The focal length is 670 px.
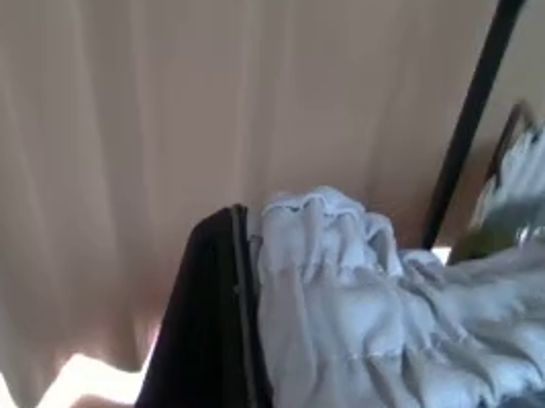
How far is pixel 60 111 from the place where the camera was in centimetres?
75.8

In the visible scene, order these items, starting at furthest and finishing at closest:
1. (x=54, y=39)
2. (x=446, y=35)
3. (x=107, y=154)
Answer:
(x=446, y=35) → (x=107, y=154) → (x=54, y=39)

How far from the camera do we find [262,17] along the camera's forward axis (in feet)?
2.60

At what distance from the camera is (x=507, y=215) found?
111.4cm

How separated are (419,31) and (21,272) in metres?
0.62

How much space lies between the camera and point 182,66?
798 millimetres

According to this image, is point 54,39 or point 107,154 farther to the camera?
point 107,154

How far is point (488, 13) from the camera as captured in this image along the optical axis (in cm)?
94.8

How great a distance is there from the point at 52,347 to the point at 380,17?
676 mm

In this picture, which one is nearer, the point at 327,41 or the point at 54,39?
the point at 54,39

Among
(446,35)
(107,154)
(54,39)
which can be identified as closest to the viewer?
(54,39)

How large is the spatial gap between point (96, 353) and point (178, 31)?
563 millimetres

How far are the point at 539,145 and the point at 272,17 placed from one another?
464mm

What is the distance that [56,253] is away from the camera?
2.945 feet

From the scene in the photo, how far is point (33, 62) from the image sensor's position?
2.337 feet

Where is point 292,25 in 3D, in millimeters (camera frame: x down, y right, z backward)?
(-215, 22, -834)

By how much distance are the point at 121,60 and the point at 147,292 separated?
0.40m

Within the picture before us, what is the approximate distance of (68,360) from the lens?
1.05m

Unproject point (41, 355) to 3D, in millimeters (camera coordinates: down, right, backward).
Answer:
(235, -359, -998)

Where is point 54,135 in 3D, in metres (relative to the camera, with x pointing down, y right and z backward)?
(-0.081, -0.258, -0.777)

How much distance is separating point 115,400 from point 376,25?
0.71 meters

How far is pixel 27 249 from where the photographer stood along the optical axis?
86.7 centimetres
